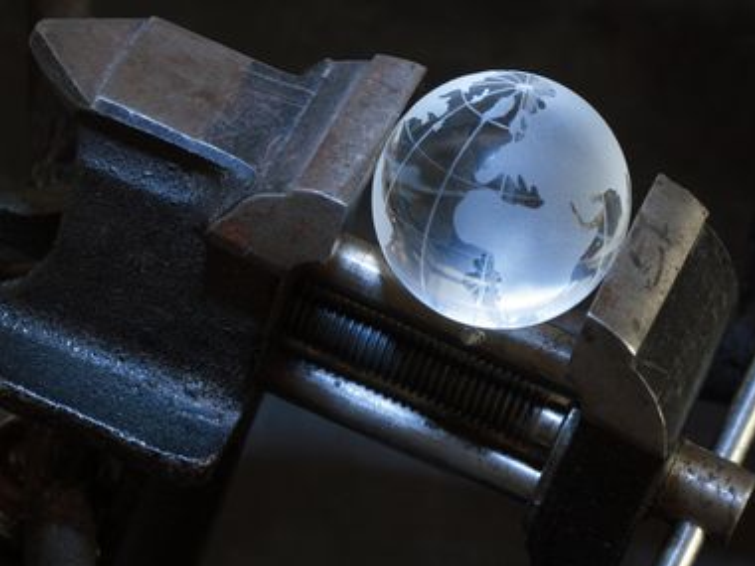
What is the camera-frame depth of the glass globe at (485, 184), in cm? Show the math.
Opposite edges: (499, 69), (499, 330)
Physical size parallel to the image plane ≈ 6.1 cm
Size in the image = 330 − 69 = 261 px
Focal length ≈ 3060 px
Depth = focal length × physical size / size in the image = 3060 × 6.1 / 261 = 71.5 cm
